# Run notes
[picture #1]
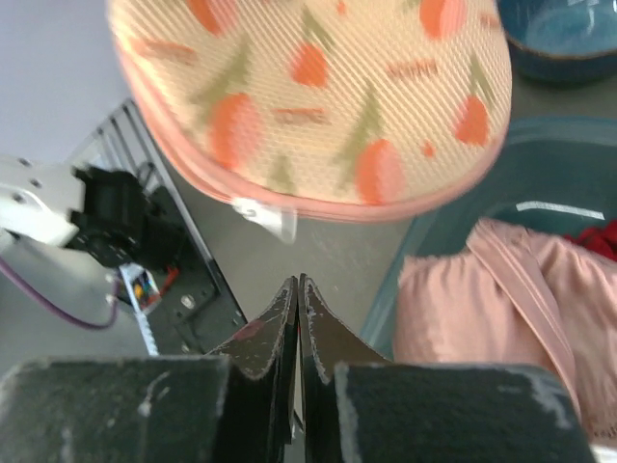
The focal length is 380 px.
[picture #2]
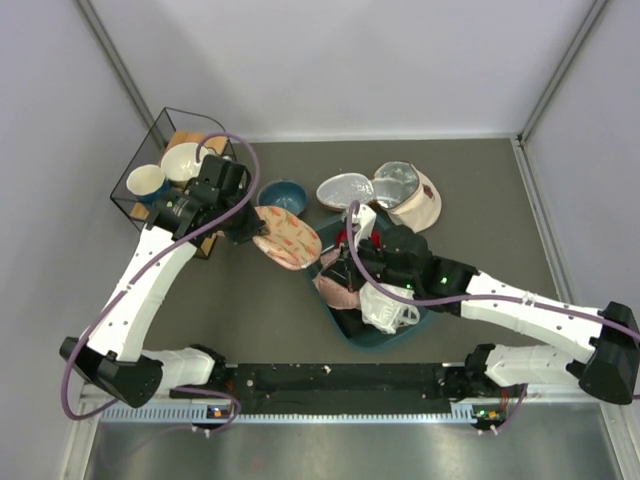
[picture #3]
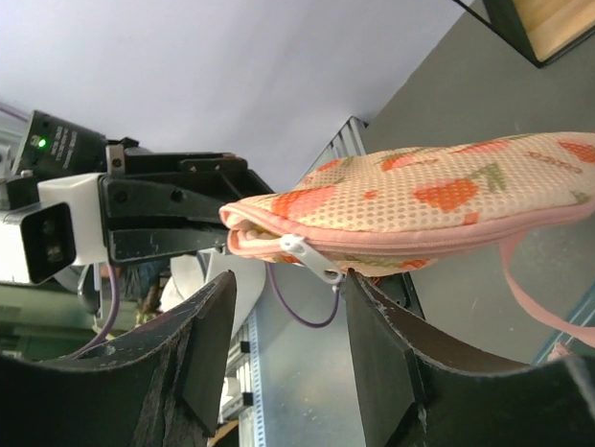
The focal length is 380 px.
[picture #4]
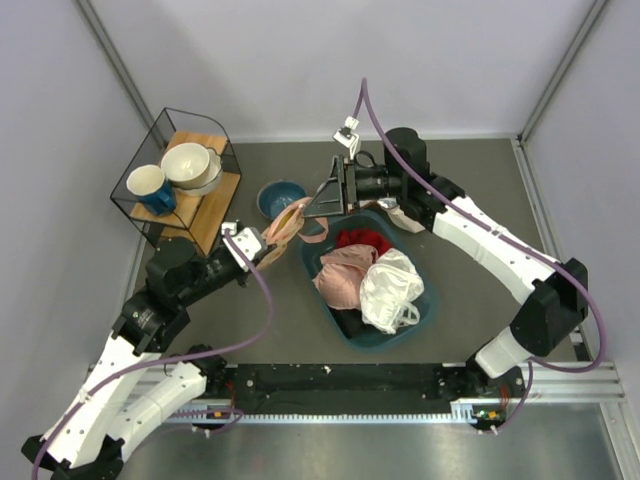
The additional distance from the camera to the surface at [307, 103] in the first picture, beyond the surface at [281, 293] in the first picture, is 3.0 centimeters.
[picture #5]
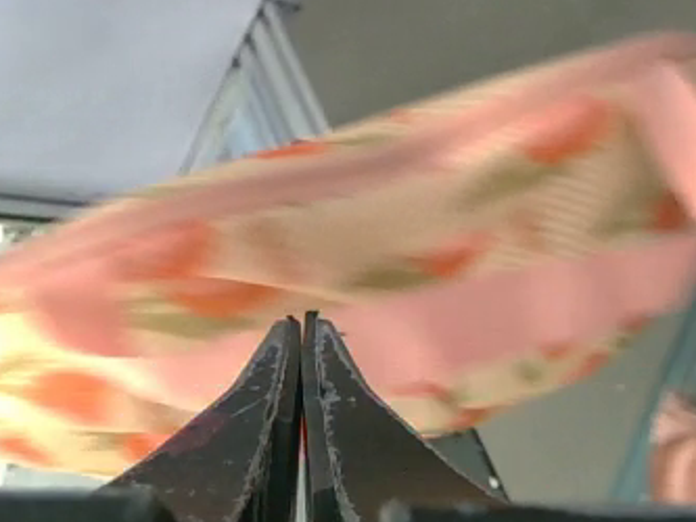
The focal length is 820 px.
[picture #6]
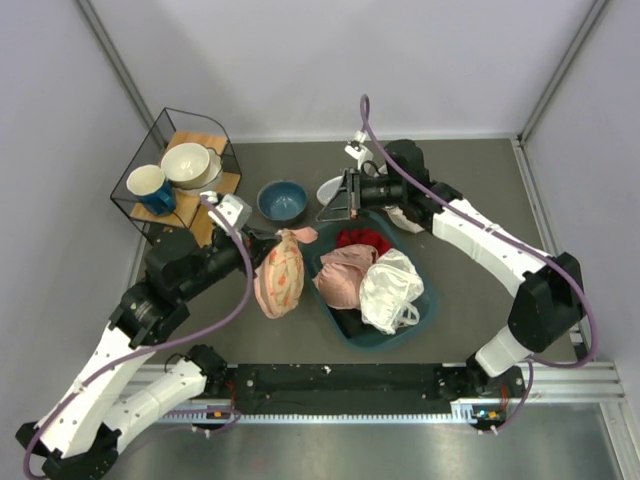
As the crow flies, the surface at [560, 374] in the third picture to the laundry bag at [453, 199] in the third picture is 10.3 centimeters.
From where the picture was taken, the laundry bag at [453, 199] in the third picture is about 13.0 centimeters away.
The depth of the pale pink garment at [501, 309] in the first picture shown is 21.2 centimeters.
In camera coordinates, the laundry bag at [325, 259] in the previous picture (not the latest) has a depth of 20.9 centimeters.
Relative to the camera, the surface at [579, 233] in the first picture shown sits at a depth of 30.0 centimeters.
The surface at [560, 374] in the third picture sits 3.4 centimeters from the camera.
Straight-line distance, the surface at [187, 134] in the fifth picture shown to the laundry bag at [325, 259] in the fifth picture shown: 67.2 centimeters.
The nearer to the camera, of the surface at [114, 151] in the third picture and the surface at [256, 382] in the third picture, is the surface at [114, 151] in the third picture.
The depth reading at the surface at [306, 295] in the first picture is 12.0 centimeters.
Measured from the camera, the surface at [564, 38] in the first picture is 35.4 centimeters away.
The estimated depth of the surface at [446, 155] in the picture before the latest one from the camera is 22.1 centimeters.
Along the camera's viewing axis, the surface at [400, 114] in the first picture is 16.1 centimeters out.
